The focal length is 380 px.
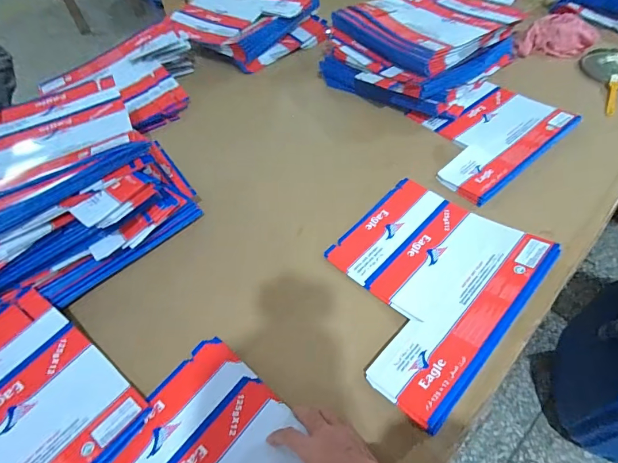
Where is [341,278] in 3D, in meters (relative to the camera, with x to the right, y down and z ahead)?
(0.056, 0.078, 0.622)

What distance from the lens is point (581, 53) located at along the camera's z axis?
967 mm

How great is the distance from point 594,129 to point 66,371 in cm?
110.5

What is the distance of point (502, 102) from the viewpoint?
0.88 meters

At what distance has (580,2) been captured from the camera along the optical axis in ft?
3.59

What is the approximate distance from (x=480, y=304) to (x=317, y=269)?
260mm

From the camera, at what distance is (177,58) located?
3.587 feet

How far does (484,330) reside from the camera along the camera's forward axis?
49.6cm

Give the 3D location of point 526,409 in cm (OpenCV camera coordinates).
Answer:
(67.1, 54.8, 111.9)

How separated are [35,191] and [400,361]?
580 millimetres

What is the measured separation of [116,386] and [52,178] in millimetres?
320

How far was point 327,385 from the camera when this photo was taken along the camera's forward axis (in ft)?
1.71

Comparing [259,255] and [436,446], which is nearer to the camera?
[436,446]

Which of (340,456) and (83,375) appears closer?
(340,456)

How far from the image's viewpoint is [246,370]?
0.54 m

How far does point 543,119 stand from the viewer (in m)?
0.80

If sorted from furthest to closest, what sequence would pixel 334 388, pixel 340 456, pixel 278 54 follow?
pixel 278 54, pixel 334 388, pixel 340 456

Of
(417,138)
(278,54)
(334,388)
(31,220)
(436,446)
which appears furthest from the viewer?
(278,54)

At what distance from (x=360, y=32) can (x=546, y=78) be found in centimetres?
49.4

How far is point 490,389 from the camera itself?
0.49 metres

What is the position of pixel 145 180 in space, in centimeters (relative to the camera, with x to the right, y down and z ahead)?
(-25.6, -8.0, 60.5)

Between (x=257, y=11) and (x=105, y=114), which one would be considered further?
(x=257, y=11)

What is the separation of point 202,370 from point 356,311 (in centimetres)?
24.2
